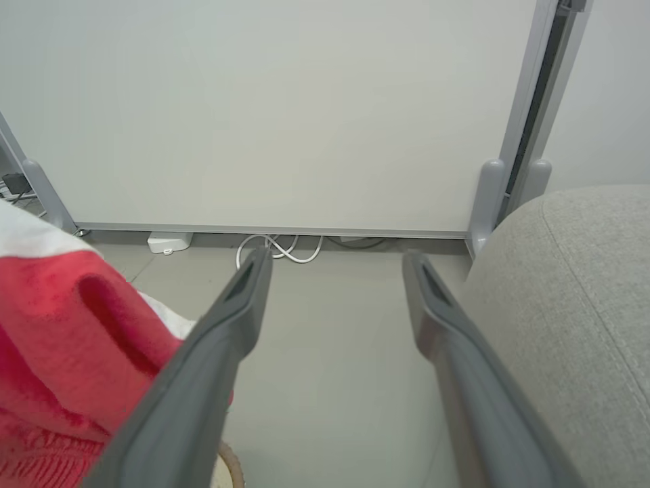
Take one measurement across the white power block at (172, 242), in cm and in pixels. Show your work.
Physical span ≈ 9.7 cm
Opposite edges: (147, 242), (189, 243)
Span in the image = sqrt((189 - 147)^2 + (243 - 242)^2) = 42 px
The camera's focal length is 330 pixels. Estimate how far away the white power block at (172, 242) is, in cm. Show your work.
Depth = focal length * physical span / span in the image = 330 * 9.7 / 42 = 76.2 cm
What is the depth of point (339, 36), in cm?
49.1
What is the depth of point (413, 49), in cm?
49.0
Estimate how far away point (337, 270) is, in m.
0.729
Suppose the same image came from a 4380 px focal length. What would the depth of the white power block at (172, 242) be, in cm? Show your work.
Depth = focal length * physical span / span in the image = 4380 * 9.7 / 42 = 1011.6 cm
